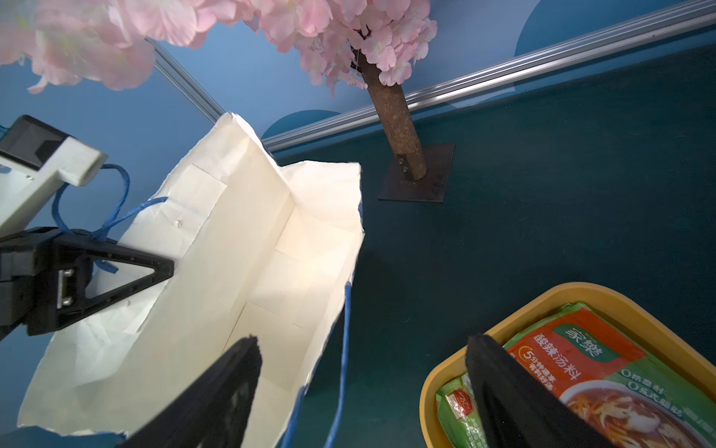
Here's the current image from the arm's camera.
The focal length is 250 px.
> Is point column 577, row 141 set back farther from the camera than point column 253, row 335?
Yep.
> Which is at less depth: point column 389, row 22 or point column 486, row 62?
Point column 389, row 22.
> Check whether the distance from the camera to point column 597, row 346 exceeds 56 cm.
Nope.
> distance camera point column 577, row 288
Around 26.8 cm.
